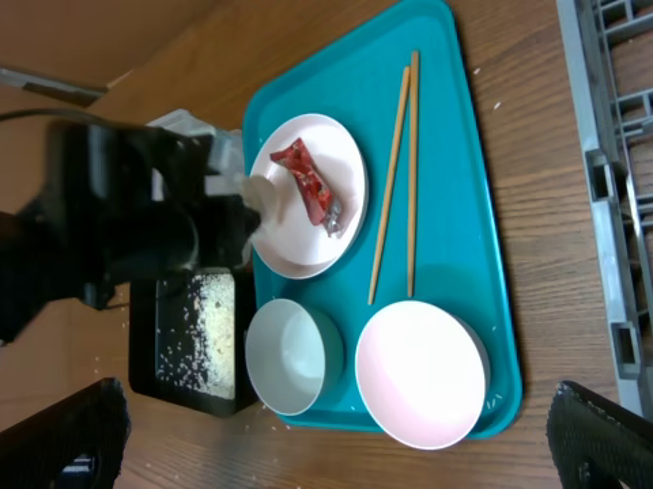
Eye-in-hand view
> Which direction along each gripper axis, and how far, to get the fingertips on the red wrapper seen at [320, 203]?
Move 19mm left, 82mm down and 363mm forward.
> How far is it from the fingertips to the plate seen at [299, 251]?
419mm.
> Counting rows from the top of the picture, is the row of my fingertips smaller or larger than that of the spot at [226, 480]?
The row number is smaller for the fingertips.
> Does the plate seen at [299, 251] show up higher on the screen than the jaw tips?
Yes.
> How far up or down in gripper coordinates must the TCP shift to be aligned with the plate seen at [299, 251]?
Go 151mm down.
